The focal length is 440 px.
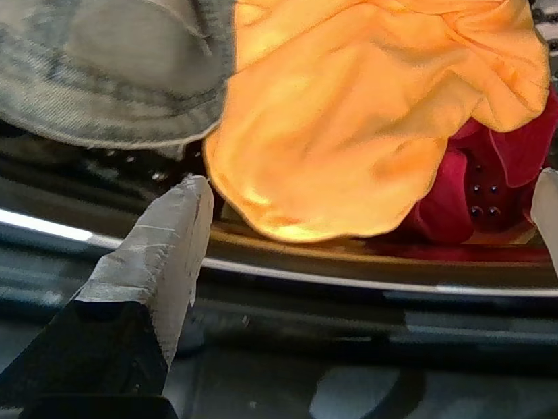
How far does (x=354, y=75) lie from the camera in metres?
0.154

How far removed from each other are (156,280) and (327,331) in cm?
9.8

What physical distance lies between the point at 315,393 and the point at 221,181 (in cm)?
9.0

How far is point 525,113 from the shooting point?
16.5 cm

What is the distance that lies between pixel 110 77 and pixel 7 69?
30mm

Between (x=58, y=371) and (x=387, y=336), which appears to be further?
(x=387, y=336)

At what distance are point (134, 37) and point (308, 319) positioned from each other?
0.397 feet

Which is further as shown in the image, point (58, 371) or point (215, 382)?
point (215, 382)

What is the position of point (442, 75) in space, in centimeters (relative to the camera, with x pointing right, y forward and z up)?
(6.2, 15.7, 5.1)

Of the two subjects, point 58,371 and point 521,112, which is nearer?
point 58,371

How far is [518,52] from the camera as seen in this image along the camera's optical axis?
158 millimetres

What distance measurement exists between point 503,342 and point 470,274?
2.8cm

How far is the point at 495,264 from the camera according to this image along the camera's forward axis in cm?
16.3

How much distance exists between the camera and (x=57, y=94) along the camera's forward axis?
6.31 inches

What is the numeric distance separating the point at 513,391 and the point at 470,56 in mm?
127

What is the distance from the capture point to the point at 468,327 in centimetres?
16.0

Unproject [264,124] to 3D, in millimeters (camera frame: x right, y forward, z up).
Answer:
(-5, 163, 31)

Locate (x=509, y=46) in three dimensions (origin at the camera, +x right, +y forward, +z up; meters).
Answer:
(0.090, 0.157, 0.063)

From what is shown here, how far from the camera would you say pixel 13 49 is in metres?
0.152

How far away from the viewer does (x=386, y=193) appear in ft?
0.544

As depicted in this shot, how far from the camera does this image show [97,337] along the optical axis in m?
0.077
